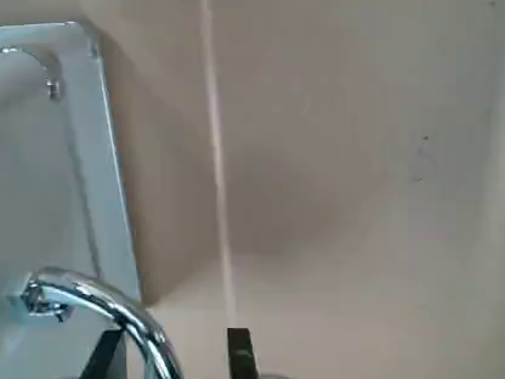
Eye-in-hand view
How far off are the gripper fingertips from the chrome handle at x=141, y=332?
0.6 inches

